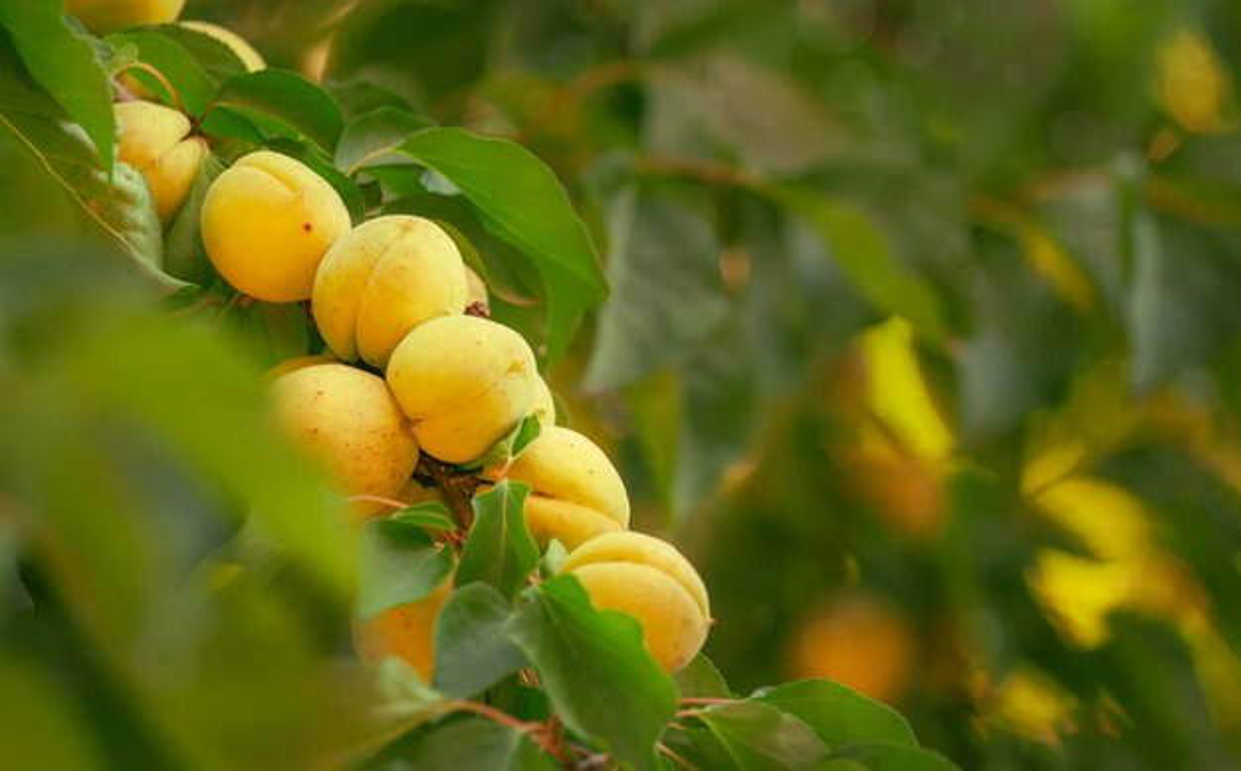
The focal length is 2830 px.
From the viewpoint of this shot, is the green leaf at pixel (522, 219) under 1.7 metres away?

Yes

What's the depth of the yellow apricot at pixel (385, 286) in this frame? [m] Digits only.

0.732

So how far away from us is the surface at (389, 589) in this picture? [m] Digits only.

0.673

Where along the depth axis is the surface at (189, 494), counting from the camera? [m] Digits only.

0.508

Is the surface at (230, 433) nearer than 0.9 metres to the camera or not?

Yes

Could you estimate how far the surface at (30, 42) is from the camera? [m] Digits only.

0.725

